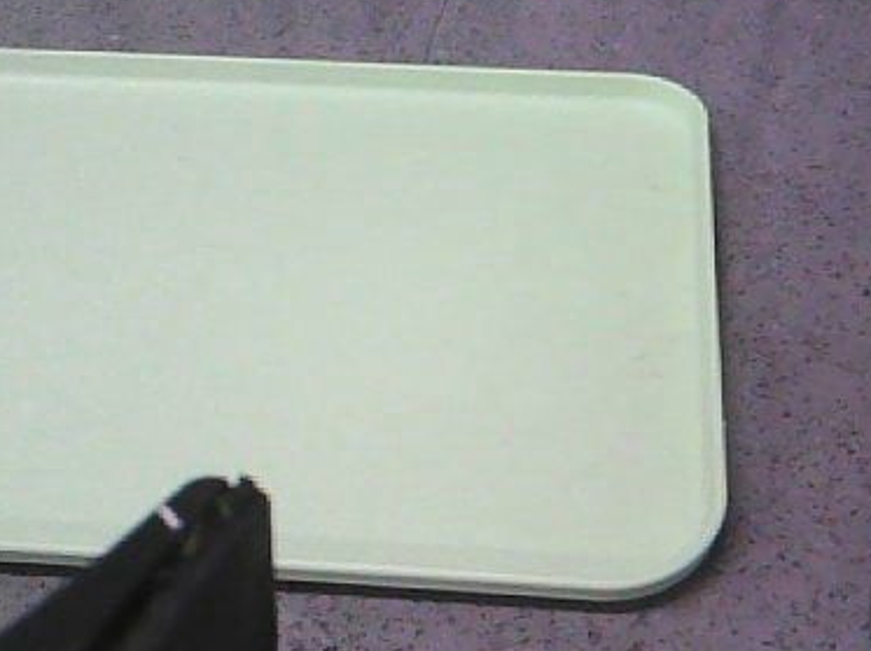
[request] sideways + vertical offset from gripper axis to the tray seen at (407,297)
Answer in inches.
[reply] Left by 2.1 in, down by 3.6 in.
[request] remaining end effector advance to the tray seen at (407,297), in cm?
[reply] 27.3 cm.
